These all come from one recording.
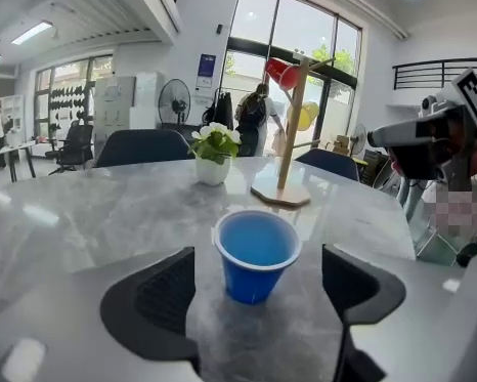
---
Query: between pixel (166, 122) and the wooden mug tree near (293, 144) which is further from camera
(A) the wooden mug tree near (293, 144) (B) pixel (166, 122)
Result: B
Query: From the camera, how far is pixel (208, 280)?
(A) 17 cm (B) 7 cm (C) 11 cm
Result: A
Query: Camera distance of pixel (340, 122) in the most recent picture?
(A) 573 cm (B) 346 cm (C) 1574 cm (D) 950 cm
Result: B
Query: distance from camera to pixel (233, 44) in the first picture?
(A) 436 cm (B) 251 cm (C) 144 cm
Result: B
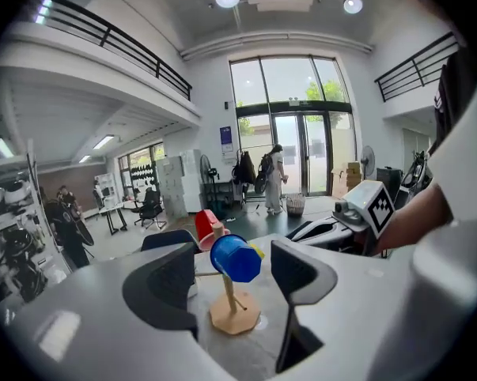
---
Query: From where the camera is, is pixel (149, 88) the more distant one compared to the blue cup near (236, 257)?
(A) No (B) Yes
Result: B
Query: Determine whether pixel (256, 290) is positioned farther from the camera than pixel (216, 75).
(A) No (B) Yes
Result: A
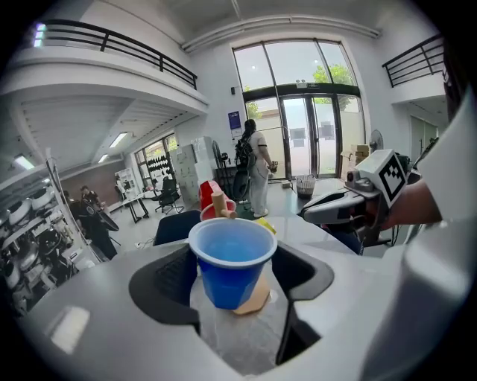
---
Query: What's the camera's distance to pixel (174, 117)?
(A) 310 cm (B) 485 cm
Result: A
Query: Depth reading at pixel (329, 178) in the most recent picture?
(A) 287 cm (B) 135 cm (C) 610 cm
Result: A
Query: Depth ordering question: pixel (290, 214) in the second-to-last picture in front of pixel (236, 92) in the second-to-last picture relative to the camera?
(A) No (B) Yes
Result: B
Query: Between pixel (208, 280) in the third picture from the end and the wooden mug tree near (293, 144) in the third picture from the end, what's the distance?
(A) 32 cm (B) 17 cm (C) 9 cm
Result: A
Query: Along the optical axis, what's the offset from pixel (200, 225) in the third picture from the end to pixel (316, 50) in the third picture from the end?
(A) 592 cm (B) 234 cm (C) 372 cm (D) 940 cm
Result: B
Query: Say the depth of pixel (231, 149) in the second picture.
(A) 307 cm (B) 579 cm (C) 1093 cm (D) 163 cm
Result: A
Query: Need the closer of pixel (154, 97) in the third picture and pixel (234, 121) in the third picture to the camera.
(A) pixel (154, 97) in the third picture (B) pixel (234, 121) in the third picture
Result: A
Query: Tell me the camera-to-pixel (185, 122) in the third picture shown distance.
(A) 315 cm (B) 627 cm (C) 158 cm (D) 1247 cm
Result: A
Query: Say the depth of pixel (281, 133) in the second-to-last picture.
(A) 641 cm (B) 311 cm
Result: B
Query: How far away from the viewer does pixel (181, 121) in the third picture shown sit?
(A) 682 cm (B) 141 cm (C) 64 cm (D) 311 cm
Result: D
